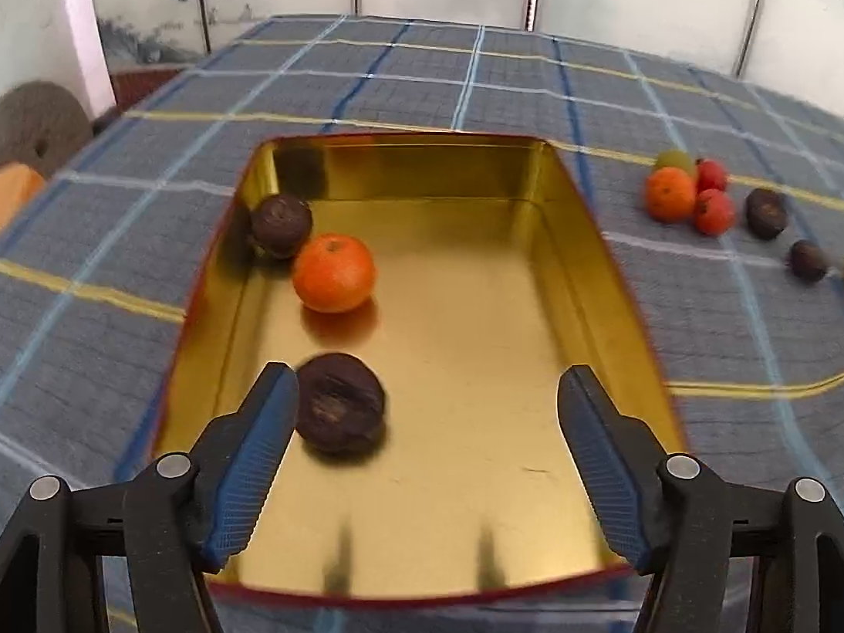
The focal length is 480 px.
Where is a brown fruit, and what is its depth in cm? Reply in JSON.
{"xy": [764, 205], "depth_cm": 29.0}
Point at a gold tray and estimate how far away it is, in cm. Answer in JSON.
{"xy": [498, 285], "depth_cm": 25.3}
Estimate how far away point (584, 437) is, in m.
0.09
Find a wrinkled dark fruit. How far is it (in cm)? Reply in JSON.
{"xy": [339, 418], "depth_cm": 17.1}
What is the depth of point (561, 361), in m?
0.22
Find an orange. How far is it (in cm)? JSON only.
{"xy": [335, 271], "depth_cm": 21.8}
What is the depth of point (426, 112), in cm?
40.6
